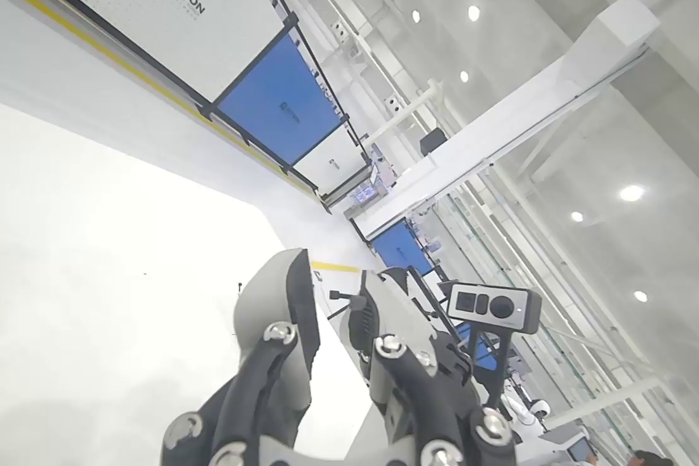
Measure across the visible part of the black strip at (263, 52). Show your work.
True size ~ 77.0 cm
Edges: (221, 102), (296, 15)
Size in pixels = sqrt((296 - 221)**2 + (102 - 15)**2) = 115 px
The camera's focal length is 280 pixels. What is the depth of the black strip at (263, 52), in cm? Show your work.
Depth = focal length * true size / size in pixels = 280 * 77.0 / 115 = 187.5 cm
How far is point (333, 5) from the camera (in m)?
4.557
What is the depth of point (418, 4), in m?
3.900
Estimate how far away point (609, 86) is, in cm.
237.9
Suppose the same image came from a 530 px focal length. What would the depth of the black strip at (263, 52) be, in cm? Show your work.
Depth = focal length * true size / size in pixels = 530 * 77.0 / 115 = 354.9 cm
